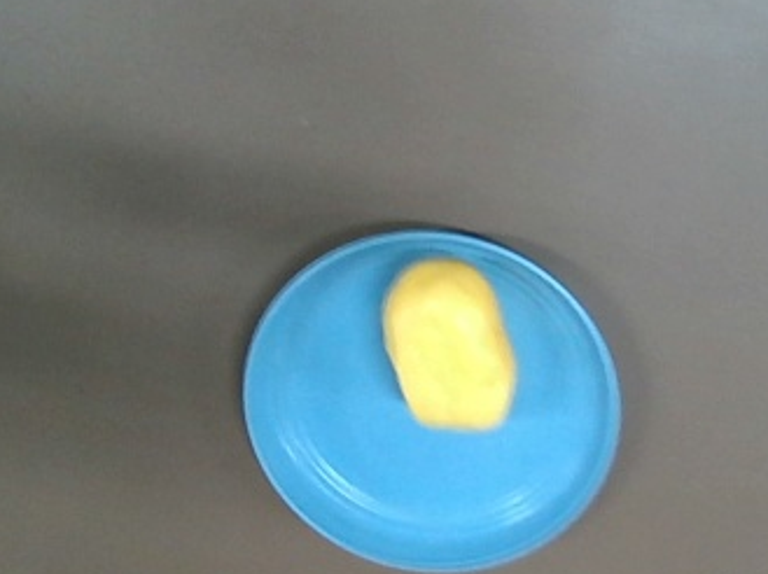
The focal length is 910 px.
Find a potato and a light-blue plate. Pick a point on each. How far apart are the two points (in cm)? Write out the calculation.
Potato: at (447, 341), depth ≈ 42.9 cm
Light-blue plate: at (407, 493), depth ≈ 51.2 cm
Gap across the image ≈ 9.6 cm
Depth gap = 51.2 - 42.9 = 8.3 cm
Straight-line distance = sqrt(gap across the image^2 + depth gap^2) = sqrt(9.6^2 + 8.3^2) = 12.7 cm
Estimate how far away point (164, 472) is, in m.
0.527
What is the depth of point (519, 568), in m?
0.530
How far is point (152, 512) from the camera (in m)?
0.536
